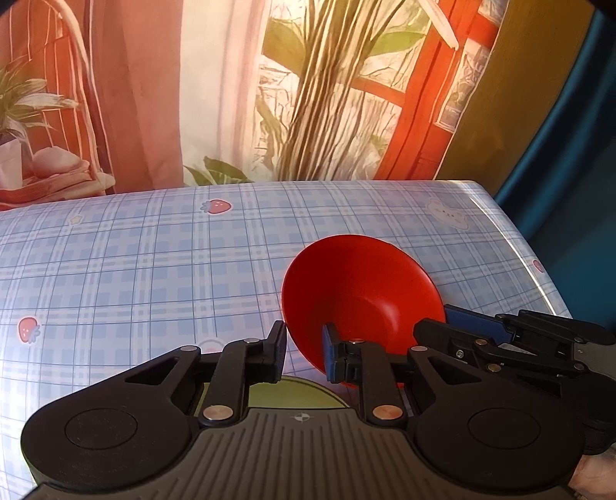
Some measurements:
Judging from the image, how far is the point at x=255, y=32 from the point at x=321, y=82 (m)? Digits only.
0.10
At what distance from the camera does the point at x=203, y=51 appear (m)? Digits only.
0.24
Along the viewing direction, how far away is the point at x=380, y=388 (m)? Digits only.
0.07
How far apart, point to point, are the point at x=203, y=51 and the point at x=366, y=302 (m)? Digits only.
0.30
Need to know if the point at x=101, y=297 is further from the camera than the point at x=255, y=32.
Nope.
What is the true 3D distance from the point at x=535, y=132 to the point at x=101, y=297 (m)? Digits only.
0.71
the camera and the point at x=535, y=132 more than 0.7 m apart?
Nope.
